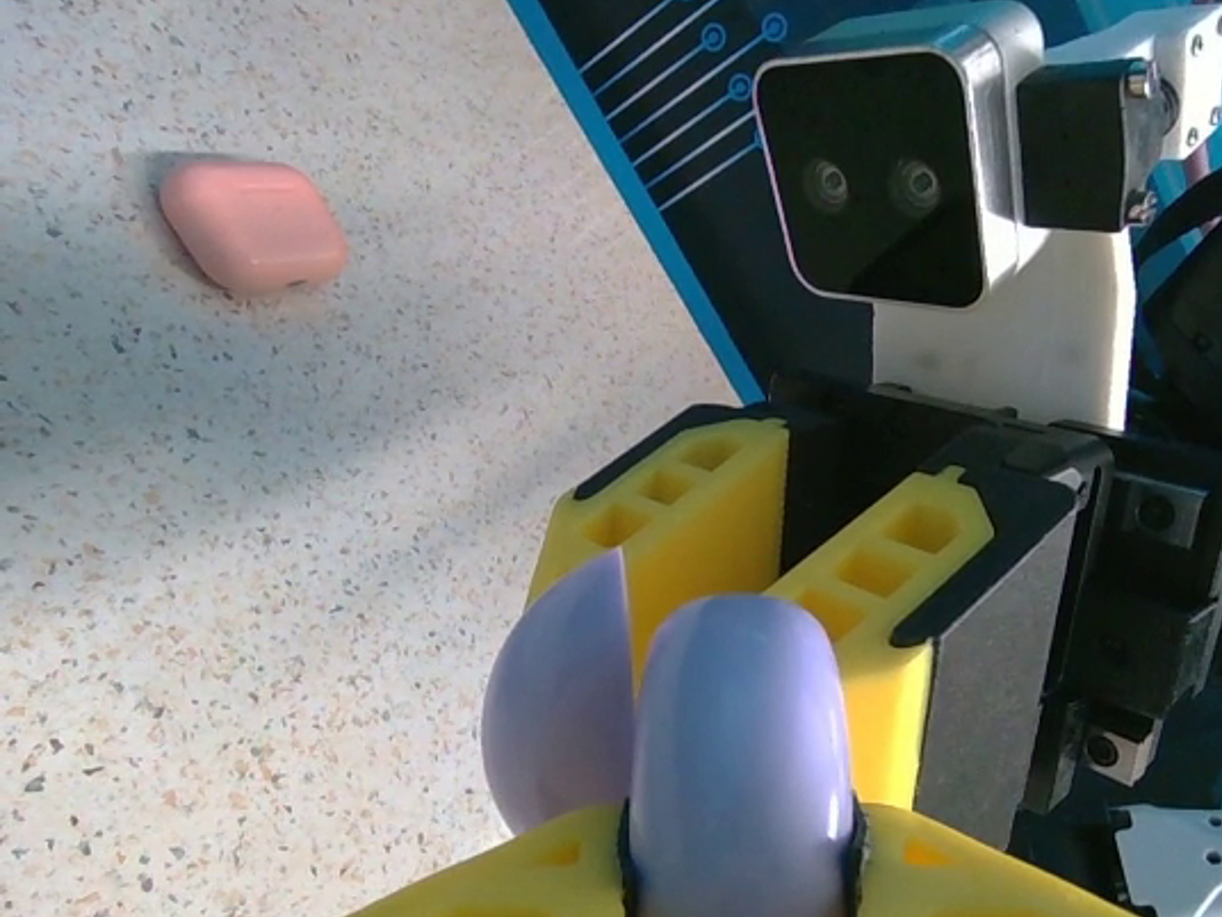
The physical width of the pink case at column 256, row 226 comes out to 5.4 centimetres.
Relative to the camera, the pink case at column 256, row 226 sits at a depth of 29.3 centimetres.
